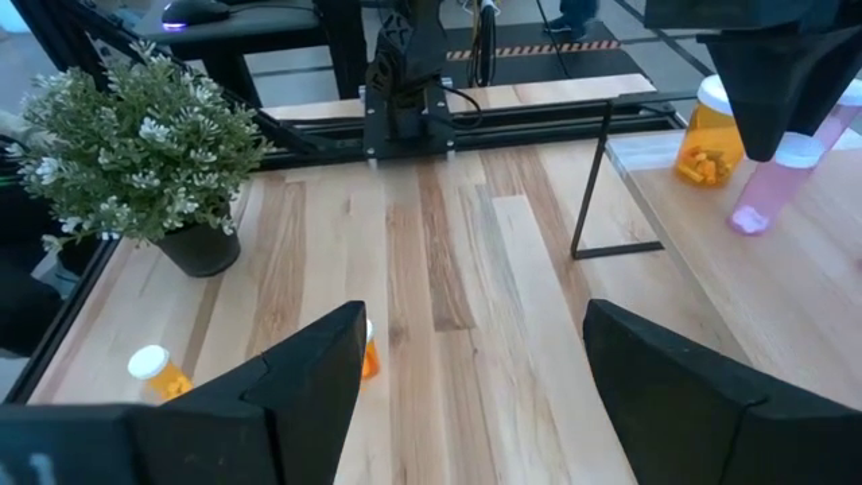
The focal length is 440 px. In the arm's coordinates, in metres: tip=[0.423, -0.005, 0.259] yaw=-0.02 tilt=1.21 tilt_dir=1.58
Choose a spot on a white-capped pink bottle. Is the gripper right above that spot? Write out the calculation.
White-capped pink bottle: pixel (772, 189)
Going straight down, the gripper lands: below the image
Gap right in the image ≈ 0.182 m
Gap up in the image ≈ 0.144 m
Image right, in the arm's axes = (cos(yaw), sin(yaw)) = (cos(-0.02), sin(-0.02)) = (1.000, -0.020)
Image up, in the arm's axes = (-sin(yaw), cos(yaw)) = (0.020, 1.000)
Move = gap right × image right + gap up × image up = 0.182 × (1.000, -0.020) + 0.144 × (0.020, 1.000) = (0.185, 0.140) m
New position = tip + move = (0.423, -0.005) + (0.185, 0.140) = (0.608, 0.135) m
Distance to move = √(0.185² + 0.140²) = 0.232 m
Lined up (within 0.02 m)? 0.232 ≥ 0.02, so no
